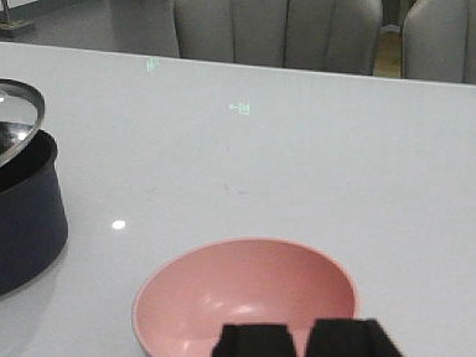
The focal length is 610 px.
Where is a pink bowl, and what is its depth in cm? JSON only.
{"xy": [242, 280], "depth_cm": 42.6}
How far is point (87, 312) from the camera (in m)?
0.448
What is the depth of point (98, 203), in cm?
58.8
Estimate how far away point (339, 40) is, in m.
1.333
